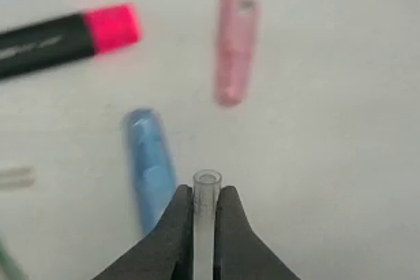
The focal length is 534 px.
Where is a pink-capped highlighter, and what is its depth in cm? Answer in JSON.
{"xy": [48, 42], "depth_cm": 30.0}
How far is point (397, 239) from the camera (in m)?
0.472
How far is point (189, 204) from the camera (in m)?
0.132
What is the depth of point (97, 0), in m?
0.336
